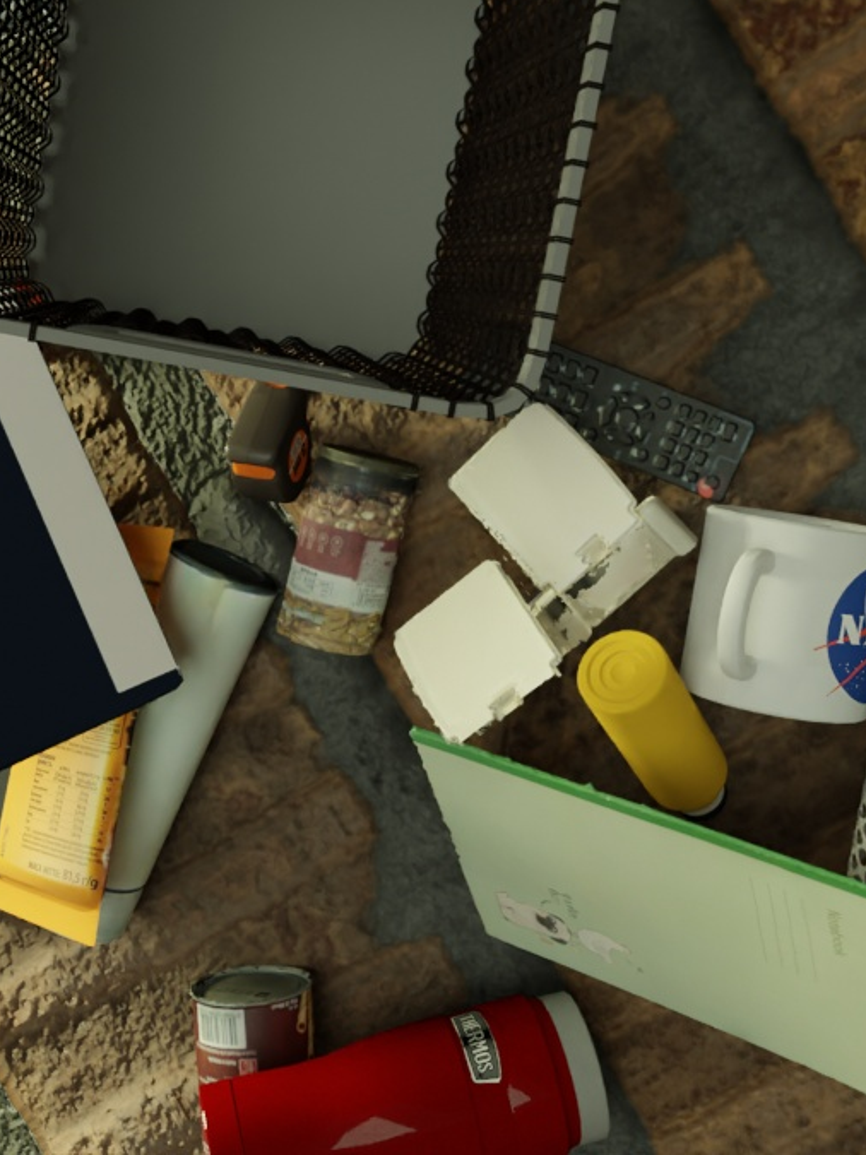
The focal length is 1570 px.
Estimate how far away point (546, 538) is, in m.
0.70
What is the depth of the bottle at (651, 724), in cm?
76.7
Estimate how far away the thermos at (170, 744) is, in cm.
88.6
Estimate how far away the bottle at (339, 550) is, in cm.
84.8
